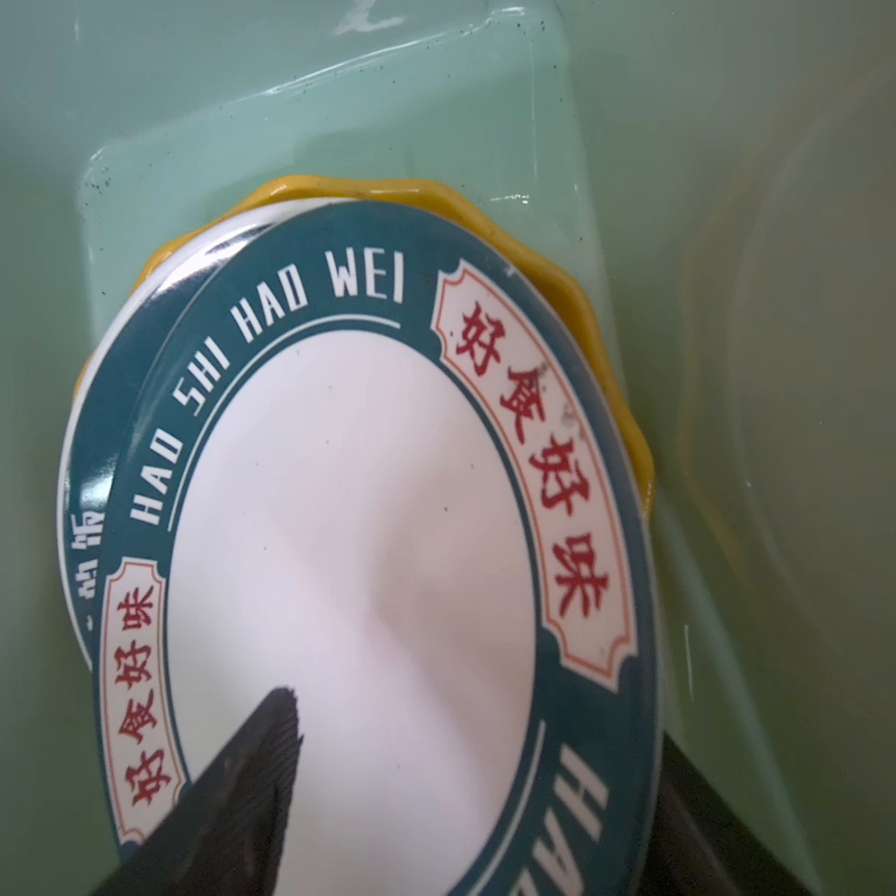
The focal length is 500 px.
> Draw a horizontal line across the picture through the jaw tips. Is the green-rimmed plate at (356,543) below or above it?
above
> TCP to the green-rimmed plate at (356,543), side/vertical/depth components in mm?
left: 20 mm, up: 9 mm and forward: 36 mm
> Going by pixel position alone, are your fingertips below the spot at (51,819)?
no
